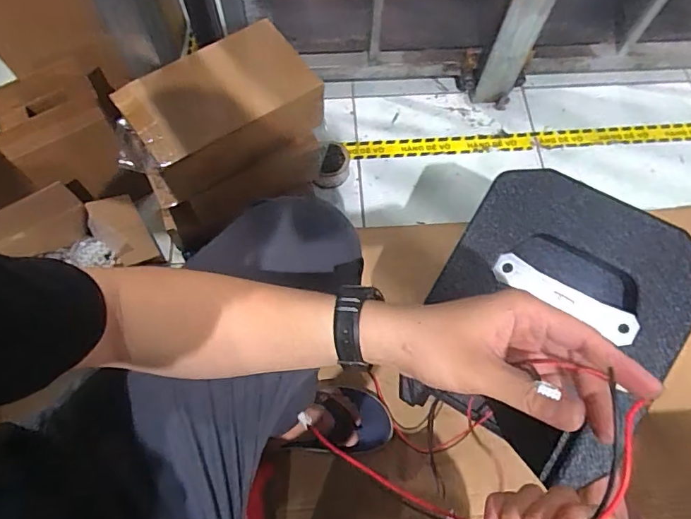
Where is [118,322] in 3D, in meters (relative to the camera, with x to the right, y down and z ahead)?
(-0.170, 0.047, 0.348)

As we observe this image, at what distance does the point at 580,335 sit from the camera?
0.281m

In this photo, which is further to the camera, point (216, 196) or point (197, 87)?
point (216, 196)

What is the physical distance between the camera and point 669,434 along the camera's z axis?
2.611 feet

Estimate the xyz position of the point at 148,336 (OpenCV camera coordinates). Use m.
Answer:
(-0.149, 0.058, 0.350)

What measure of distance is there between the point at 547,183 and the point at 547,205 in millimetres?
23

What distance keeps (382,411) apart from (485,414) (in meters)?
0.197

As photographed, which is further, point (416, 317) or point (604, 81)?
point (604, 81)

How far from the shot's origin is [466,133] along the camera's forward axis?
3.528 ft

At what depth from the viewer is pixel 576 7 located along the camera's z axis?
124.7 cm

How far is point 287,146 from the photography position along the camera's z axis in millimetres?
808

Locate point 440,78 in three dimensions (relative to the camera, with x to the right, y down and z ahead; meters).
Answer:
(0.218, -0.420, 1.095)

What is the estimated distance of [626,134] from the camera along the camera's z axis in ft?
3.547

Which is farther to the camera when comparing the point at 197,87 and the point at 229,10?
the point at 229,10

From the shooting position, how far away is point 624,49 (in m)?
1.056

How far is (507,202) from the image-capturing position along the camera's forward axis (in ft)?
1.765

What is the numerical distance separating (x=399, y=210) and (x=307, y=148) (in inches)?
10.30

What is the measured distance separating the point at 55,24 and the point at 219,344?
790mm

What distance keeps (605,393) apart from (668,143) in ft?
3.395

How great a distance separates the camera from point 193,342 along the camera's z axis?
13.67 inches

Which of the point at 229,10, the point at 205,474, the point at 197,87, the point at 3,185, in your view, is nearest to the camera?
the point at 205,474

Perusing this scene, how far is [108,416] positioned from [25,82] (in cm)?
61.9

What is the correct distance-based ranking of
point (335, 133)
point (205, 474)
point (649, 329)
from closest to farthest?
point (205, 474), point (649, 329), point (335, 133)
